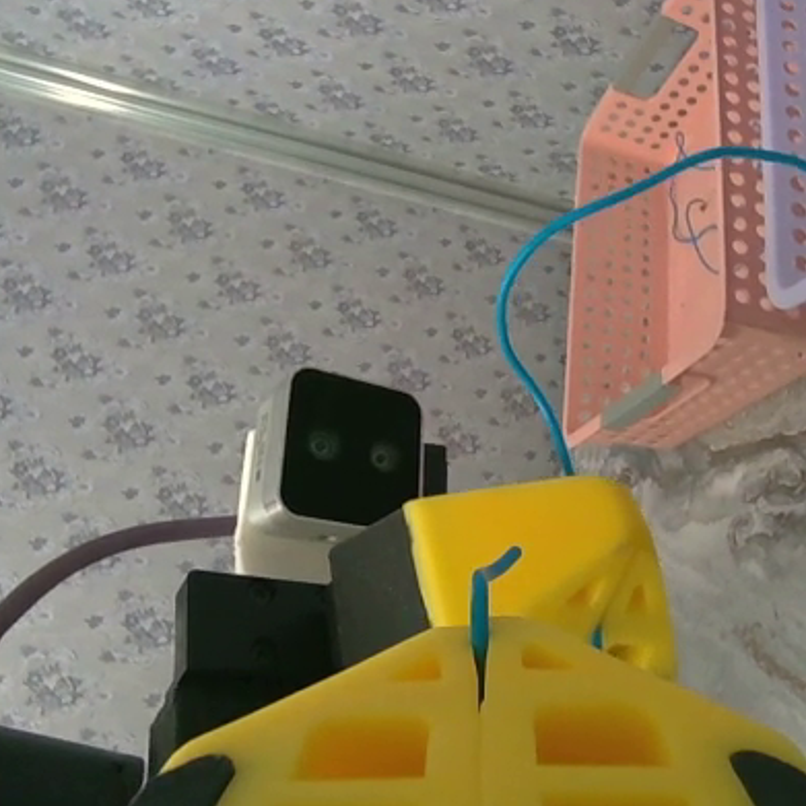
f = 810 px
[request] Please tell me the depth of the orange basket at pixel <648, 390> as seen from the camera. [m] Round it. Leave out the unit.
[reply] 0.47
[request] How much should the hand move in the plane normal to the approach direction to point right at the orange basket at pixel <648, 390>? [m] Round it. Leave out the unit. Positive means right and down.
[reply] [+0.10, +0.14]
